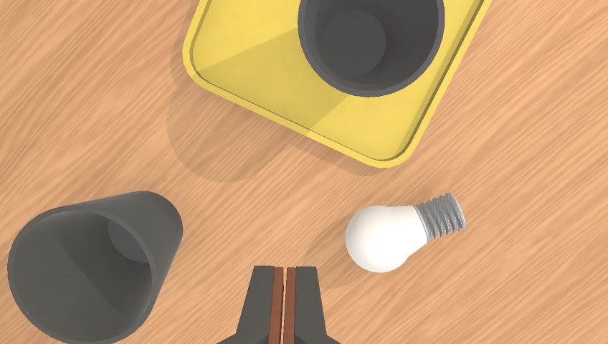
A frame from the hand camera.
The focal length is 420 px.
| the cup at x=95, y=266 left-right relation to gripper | left |
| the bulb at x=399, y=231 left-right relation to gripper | right |
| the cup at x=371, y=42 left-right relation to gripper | right |
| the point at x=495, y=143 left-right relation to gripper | right |
